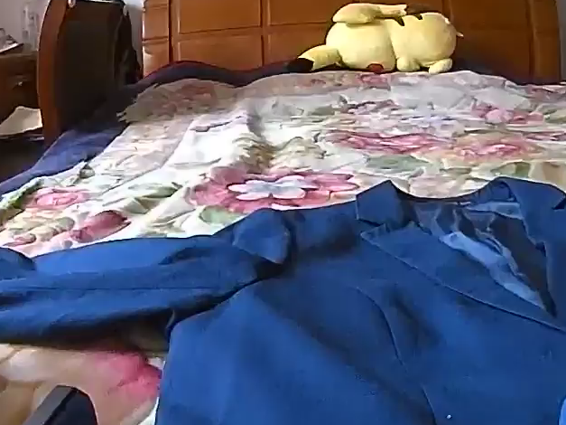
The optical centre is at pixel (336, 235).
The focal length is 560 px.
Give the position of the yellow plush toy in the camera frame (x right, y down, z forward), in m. 0.117, -0.573, 1.514
